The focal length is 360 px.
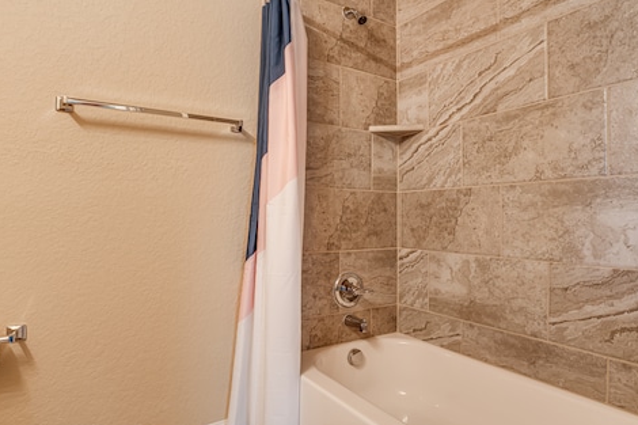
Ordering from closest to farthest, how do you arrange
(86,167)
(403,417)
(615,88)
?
(615,88)
(86,167)
(403,417)

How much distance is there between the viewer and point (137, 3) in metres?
1.38

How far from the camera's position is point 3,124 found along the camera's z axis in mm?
1195

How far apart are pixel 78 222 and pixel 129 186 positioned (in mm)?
198

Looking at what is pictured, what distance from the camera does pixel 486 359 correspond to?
4.88 ft

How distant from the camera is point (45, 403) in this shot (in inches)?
49.1

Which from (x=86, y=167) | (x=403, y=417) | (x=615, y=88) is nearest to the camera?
(x=615, y=88)

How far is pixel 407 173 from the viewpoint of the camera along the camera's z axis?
1.87 m

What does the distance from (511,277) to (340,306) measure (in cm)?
78

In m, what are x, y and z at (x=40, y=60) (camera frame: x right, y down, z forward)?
(-0.90, -0.49, 1.24)

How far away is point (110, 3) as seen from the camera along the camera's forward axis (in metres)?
1.33

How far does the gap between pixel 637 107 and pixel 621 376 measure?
84 cm

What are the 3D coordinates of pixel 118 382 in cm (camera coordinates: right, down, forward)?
(-71, 61, 135)

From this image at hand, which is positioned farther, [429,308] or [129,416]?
[429,308]

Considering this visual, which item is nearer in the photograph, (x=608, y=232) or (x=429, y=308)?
(x=608, y=232)

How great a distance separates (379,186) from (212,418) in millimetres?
1287

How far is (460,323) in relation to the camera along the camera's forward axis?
159 cm

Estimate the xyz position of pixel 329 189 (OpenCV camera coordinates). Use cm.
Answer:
(5, -11, 173)

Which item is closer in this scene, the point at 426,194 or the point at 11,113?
the point at 11,113

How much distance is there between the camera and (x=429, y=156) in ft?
5.74

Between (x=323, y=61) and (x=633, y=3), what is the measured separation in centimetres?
116

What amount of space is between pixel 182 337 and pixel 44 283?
493 millimetres

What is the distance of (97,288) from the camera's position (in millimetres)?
1318
